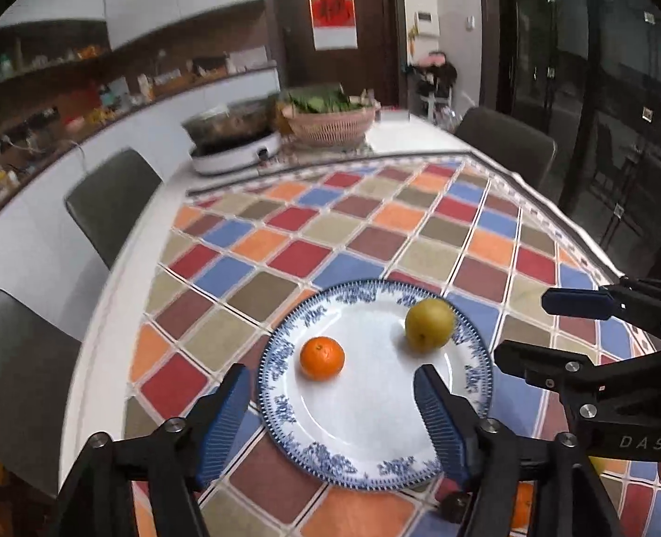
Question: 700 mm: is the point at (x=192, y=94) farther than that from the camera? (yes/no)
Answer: yes

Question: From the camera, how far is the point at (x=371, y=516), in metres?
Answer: The point at (x=371, y=516) sits about 0.157 m away.

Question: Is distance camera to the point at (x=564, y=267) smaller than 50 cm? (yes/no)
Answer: yes

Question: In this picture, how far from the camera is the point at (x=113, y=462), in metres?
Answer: Roughly 0.052 m from the viewpoint.

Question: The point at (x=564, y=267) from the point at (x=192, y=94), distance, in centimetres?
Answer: Estimated: 192.4 cm.

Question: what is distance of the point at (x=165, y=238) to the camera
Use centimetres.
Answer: 47.3 cm, roughly.

